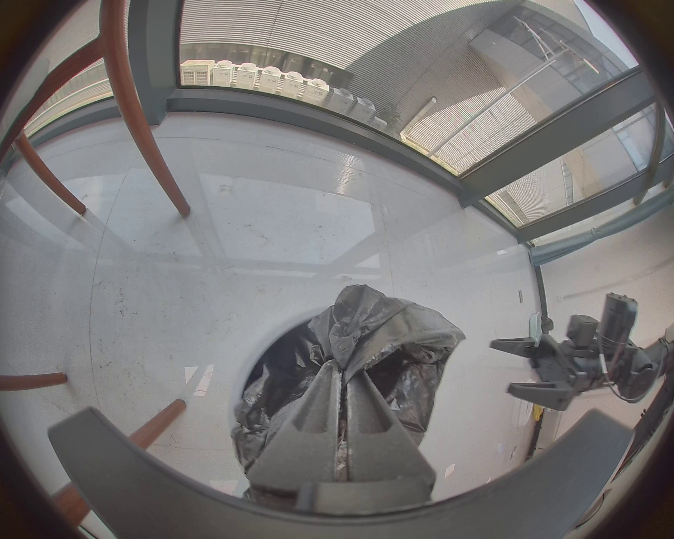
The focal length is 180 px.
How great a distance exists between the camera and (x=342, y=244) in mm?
501

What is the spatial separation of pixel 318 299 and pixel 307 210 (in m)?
0.240

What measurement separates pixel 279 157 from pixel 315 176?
0.408ft

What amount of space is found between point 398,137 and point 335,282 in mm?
703

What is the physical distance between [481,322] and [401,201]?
0.709 m

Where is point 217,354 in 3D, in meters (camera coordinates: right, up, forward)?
(-0.242, -0.173, 0.308)

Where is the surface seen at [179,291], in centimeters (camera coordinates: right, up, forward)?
(-32.6, -4.5, 30.4)

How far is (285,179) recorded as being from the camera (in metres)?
0.475

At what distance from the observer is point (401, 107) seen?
0.536 metres

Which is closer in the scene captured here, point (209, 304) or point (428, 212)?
point (209, 304)

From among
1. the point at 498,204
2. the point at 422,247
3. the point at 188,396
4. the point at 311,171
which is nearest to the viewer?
the point at 188,396

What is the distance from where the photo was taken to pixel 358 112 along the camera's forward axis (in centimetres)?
56.3

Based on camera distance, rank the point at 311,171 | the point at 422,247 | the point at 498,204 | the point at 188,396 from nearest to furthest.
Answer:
the point at 188,396 < the point at 311,171 < the point at 422,247 < the point at 498,204

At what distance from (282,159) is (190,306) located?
0.466 metres

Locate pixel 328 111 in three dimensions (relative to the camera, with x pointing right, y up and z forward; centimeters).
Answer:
(-3.1, 59.0, 54.7)

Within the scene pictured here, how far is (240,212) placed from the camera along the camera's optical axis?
0.400 m

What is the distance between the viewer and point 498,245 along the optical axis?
1.121 m

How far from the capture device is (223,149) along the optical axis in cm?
41.1

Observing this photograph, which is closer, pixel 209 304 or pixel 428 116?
pixel 209 304

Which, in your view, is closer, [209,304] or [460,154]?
[209,304]

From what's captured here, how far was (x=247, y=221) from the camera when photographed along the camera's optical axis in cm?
40.3

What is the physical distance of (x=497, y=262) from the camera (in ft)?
3.343

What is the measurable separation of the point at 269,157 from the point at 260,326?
18.39 inches
